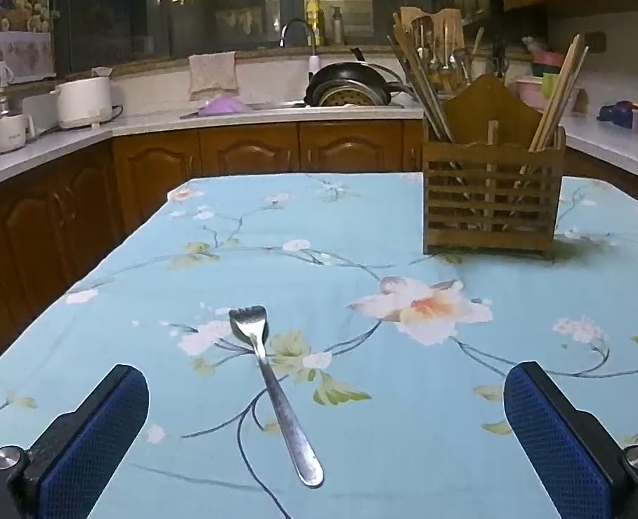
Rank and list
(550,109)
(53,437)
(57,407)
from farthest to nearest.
(550,109)
(57,407)
(53,437)

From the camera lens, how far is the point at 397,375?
26.7cm

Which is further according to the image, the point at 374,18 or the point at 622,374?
the point at 374,18

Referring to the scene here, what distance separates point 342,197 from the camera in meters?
0.616

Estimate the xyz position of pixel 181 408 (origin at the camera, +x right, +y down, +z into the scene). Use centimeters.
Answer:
(-8.2, 8.9, 24.1)

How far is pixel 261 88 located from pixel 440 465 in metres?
1.911

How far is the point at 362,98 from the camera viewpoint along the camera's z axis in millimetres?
1446

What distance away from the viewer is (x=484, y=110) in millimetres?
425

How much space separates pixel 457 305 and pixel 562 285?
0.112 meters

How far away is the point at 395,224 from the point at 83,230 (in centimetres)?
116.4

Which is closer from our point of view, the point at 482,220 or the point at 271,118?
the point at 482,220

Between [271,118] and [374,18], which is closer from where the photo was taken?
[271,118]

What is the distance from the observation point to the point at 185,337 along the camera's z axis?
1.018 ft

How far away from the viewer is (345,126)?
4.602 feet

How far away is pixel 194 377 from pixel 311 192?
426 millimetres

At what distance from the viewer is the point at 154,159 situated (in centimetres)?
146.7

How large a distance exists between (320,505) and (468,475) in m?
0.074

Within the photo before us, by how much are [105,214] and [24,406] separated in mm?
1361

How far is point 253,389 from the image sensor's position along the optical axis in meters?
0.259

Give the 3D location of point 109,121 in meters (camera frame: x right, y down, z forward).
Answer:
(-0.944, -0.613, 1.724)

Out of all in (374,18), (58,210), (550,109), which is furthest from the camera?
(374,18)

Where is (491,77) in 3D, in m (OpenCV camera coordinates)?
(0.186, -0.194, 0.412)

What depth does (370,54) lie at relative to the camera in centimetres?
174.5
